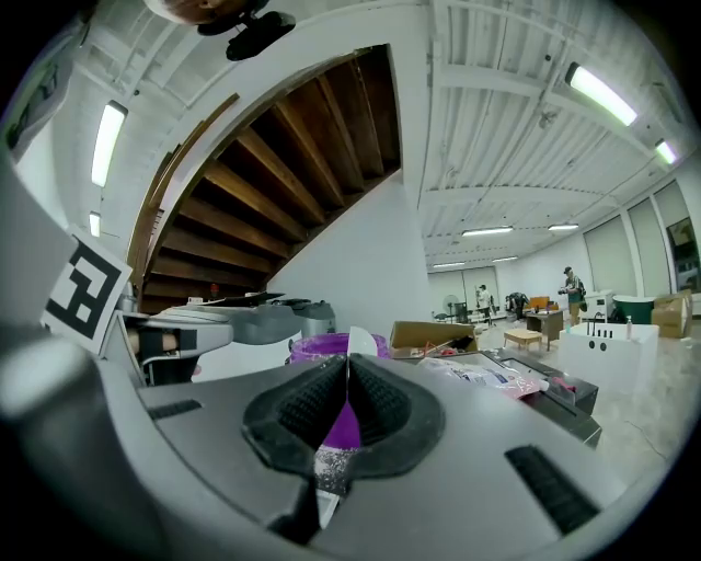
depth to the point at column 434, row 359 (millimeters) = 328
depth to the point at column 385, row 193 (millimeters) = 1691
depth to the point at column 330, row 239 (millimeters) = 1741
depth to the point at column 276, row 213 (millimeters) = 1281
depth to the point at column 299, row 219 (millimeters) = 1565
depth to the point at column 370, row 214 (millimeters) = 1695
